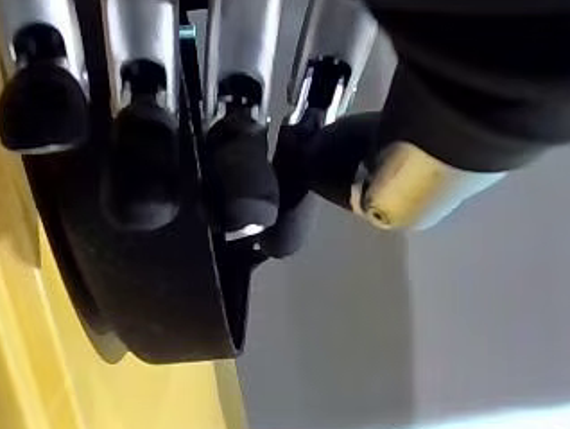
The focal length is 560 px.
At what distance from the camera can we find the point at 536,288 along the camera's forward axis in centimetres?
79.3

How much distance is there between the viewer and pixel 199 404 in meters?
0.32

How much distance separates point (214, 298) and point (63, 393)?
0.04 meters

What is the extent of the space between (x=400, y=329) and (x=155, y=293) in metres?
0.69

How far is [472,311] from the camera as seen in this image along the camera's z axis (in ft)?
2.58

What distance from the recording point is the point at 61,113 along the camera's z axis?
0.09m

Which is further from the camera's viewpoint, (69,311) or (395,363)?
(395,363)

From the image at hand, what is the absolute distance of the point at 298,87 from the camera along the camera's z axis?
0.370 ft

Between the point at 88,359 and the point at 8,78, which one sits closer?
the point at 8,78

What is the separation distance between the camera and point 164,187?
0.09 m

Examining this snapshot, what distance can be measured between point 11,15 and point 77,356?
0.245ft

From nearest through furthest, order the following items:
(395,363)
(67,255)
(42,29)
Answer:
(42,29)
(67,255)
(395,363)

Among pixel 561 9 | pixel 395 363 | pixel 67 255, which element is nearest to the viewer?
pixel 561 9

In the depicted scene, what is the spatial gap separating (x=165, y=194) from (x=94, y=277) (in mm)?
43

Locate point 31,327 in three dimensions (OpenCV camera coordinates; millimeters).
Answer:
(-52, 23, 106)

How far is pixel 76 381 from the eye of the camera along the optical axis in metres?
0.12

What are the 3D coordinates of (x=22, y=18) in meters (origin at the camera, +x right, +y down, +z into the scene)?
(-0.041, -0.031, 0.086)

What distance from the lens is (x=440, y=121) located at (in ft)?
0.25

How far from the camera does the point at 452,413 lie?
790mm

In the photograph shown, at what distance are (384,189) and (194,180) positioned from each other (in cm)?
3.8

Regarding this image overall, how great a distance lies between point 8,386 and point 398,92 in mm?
86

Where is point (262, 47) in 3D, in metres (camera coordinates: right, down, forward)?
(-0.005, -0.029, 0.104)
